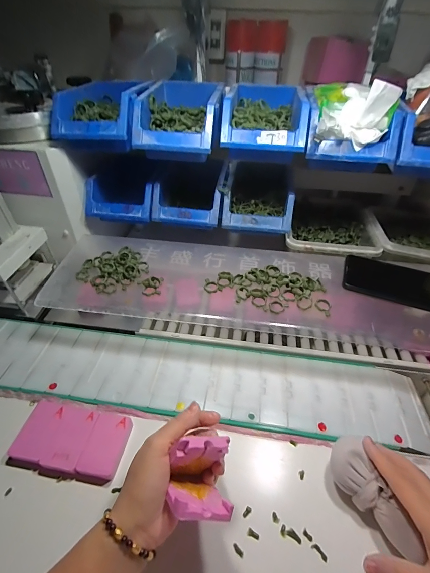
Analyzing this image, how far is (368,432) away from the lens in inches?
14.94

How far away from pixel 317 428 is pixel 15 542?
422mm

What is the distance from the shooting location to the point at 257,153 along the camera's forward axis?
60.2 centimetres

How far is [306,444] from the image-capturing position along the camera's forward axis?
37.4 centimetres

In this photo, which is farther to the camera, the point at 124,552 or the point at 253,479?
the point at 253,479

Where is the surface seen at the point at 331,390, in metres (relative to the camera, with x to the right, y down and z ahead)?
(0.170, 0.151, 0.424)

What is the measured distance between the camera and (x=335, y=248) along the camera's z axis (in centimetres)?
49.6

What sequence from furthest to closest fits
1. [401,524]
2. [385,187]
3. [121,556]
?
[385,187] → [401,524] → [121,556]

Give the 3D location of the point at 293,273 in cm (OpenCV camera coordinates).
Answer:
(12.6, -2.1, 46.4)

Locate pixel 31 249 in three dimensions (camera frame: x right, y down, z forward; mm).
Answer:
(-332, -68, 525)

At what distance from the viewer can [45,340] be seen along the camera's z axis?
476mm

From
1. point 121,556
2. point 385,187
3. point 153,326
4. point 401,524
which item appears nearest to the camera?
point 121,556

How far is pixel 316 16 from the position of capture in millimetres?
661

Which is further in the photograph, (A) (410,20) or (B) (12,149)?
(A) (410,20)

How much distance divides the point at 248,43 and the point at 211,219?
42.1cm

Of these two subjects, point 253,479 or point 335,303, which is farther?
point 335,303

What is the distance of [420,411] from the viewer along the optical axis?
1.341 feet

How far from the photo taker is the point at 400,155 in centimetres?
40.4

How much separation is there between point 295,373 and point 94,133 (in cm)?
48.0

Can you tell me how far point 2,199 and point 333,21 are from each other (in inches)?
31.61

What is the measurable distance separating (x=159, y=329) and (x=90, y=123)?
1.147 feet

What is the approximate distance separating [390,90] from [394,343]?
0.381 meters

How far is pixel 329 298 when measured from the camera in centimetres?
53.9
